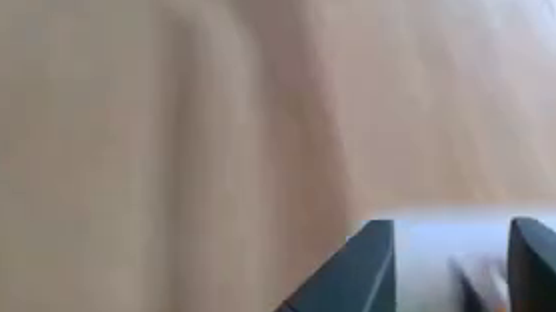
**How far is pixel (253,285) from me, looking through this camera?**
10.4 in

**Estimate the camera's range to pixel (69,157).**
10.6 in

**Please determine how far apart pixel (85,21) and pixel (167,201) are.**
3.8 in

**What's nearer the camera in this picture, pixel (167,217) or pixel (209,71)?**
pixel (167,217)

